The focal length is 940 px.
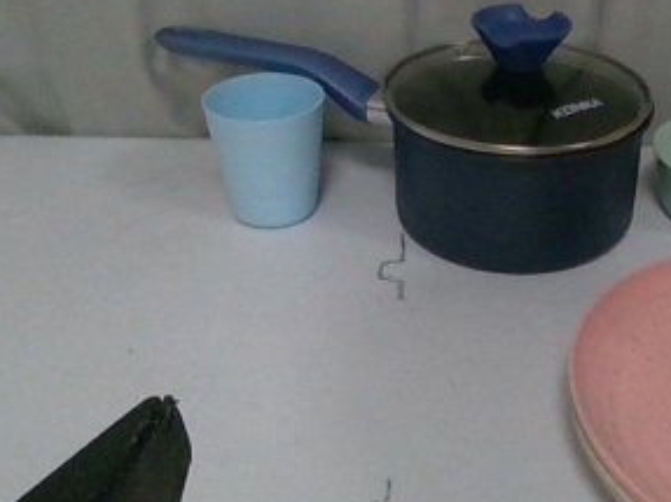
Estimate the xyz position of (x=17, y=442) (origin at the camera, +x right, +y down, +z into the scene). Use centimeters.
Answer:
(-15.1, 9.2, 47.9)

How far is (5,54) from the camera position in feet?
2.291

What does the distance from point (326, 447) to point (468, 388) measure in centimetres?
8.0

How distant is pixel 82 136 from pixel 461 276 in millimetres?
336

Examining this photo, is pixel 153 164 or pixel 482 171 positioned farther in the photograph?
pixel 153 164

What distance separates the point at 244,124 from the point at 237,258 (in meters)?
0.085

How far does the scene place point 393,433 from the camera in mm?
460

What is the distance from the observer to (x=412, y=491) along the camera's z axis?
1.404 ft

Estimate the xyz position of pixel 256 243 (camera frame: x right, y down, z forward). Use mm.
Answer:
(-49, -5, 611)

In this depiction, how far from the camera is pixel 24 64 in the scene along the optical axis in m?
0.702

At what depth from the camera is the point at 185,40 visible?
2.147 ft

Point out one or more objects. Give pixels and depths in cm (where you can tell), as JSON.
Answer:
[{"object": "dark pot", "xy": [522, 185]}, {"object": "light blue cup", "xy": [267, 145], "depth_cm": 58.2}]

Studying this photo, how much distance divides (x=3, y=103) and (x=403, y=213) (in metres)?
0.329

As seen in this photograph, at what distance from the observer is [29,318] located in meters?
0.562

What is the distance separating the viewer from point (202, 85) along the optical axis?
0.696m

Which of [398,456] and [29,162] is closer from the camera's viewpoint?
[398,456]

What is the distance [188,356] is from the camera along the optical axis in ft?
1.715

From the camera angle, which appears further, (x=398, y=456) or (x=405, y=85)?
(x=405, y=85)
